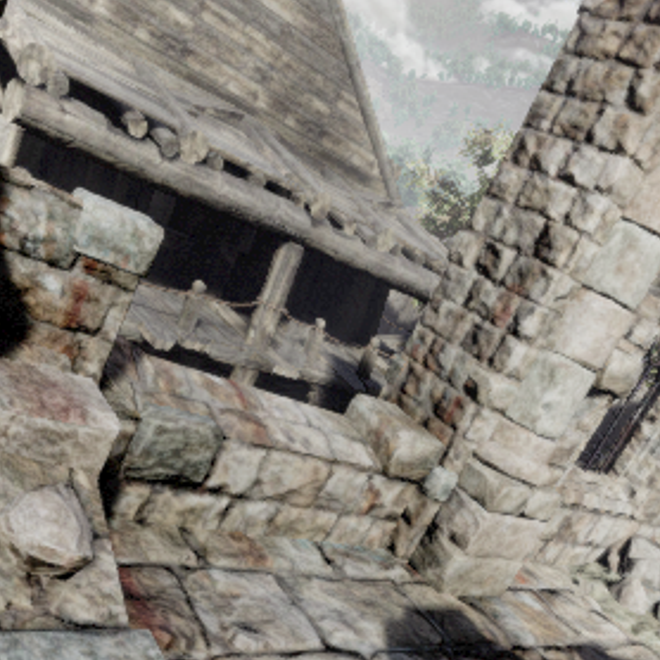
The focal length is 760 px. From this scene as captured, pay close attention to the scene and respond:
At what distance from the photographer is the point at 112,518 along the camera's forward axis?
5.45m

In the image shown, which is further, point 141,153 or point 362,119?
point 362,119

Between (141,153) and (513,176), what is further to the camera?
(141,153)

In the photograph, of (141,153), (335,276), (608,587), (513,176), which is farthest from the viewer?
(335,276)

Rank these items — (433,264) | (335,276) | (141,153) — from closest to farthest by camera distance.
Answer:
(141,153)
(433,264)
(335,276)

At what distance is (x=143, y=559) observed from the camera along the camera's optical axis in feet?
16.7

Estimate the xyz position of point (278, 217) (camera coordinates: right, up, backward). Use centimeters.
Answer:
(-75, 159, -1218)

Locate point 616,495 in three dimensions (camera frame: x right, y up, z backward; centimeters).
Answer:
(369, -214, -940)

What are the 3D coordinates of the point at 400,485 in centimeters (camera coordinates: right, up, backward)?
(66, -147, -692)

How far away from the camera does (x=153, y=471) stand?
17.7ft

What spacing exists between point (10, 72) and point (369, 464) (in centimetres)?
815

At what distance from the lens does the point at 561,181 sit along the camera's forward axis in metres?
6.84

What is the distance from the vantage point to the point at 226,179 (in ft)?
38.1

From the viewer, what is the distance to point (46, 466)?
371cm

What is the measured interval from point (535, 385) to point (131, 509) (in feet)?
11.9

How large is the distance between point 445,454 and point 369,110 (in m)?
10.1

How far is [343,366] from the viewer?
14.7 meters

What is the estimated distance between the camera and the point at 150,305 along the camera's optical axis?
40.1 feet

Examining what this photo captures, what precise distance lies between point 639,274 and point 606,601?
4.18 meters

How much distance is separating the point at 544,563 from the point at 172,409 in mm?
5592

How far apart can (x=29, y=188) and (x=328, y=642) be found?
3389 mm

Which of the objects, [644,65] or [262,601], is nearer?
[262,601]

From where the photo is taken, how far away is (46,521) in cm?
325
